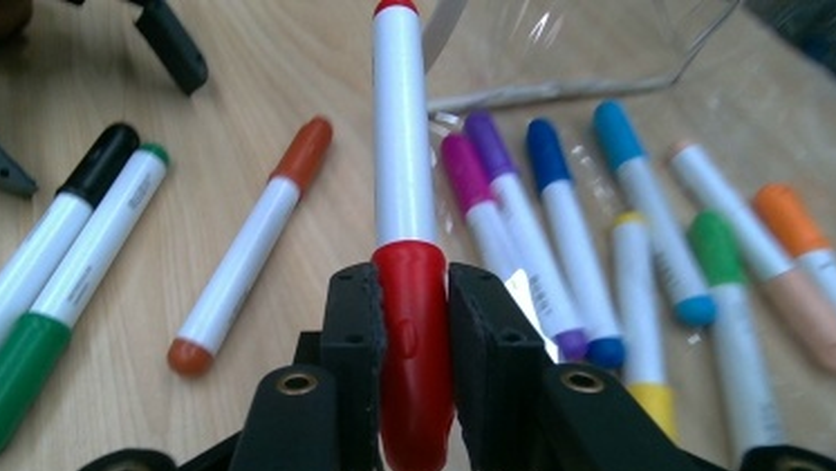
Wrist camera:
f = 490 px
Would pushing the red marker at (406, 259) to the left, as seen from the camera, move it toward the orange marker at (202, 335)? -> yes
If the orange marker at (202, 335) were nudged slightly to the left from the camera's view, would the orange marker at (202, 335) and the blue-capped marker at (680, 274) end up closer together or further apart? -> further apart
If the blue-capped marker at (680, 274) slides left in the image, does the sideways gap between it and the red marker at (406, 259) get smaller? -> yes
With a depth crop keeping only points closer than some threshold, which of the red marker at (406, 259) or the blue-capped marker at (680, 274) could be kept while the other is removed? -> the red marker
Which side of the photo, top or bottom, should a crop start from so that the red marker at (406, 259) disappears before the orange marker at (202, 335)? -> top
If they were matching objects, which would take up more pixels in this wrist-camera shot, the red marker at (406, 259) or the orange marker at (202, 335)? -> the red marker
